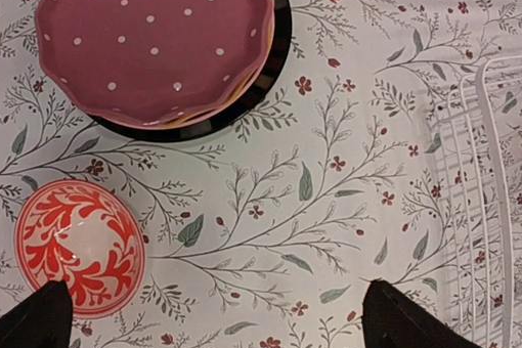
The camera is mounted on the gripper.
### Would a robot that picked up the white-and-red patterned bowl at pixel (x=77, y=235) and carried it to the dish rack at pixel (x=488, y=125) need to move it farther from the camera or closer to the camera?
Closer.

### As the image shows it, is the dish rack at pixel (x=488, y=125) left or right of the maroon dotted plate at pixel (x=154, y=17)?
Right.

### Going by the photo, to move the white-and-red patterned bowl at pixel (x=77, y=235) to where the dish rack at pixel (x=488, y=125) is, would you go right or left?
Right.

### Answer down or up: on screen, which way is the white-and-red patterned bowl at pixel (x=77, y=235) from the dish rack at pixel (x=488, y=125)?
Down.

### In the camera frame, which vertical direction should the end effector take to move away from the maroon dotted plate at pixel (x=154, y=17): up or down?
Down.

